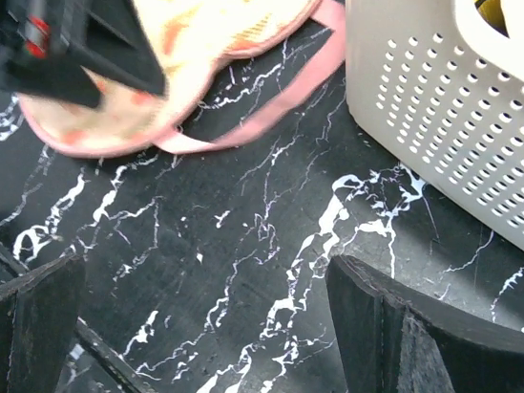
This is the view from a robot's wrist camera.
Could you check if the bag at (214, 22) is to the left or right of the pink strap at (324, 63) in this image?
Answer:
left
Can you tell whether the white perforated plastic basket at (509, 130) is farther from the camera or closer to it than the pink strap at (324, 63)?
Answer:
closer
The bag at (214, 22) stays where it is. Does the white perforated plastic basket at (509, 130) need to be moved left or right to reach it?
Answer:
left
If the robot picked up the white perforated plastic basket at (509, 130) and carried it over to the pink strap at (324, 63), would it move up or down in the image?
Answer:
up
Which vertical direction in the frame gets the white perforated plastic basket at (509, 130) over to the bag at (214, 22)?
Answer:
up
